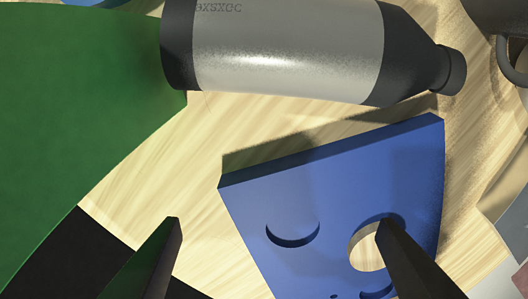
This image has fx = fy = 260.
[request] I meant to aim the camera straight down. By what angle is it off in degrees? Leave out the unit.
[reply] 23
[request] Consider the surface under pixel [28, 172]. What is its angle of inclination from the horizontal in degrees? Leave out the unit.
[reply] 90
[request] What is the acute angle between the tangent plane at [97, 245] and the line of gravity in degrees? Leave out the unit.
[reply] 0
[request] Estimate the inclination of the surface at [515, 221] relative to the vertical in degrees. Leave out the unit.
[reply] 90
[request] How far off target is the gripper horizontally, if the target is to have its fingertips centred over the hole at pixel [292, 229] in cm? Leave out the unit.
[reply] 4
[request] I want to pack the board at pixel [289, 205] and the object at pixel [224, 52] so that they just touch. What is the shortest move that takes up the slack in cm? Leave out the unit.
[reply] 2
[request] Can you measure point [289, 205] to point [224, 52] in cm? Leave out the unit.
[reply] 11
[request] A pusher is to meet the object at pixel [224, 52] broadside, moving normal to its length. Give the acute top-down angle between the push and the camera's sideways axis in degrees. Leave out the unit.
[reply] 88
